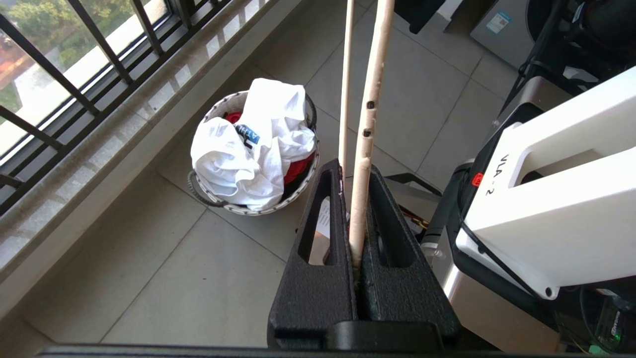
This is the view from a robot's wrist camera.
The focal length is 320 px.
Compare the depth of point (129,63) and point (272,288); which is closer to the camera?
point (129,63)
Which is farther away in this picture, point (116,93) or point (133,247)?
point (133,247)
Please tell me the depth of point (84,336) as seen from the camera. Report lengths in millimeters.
993 millimetres
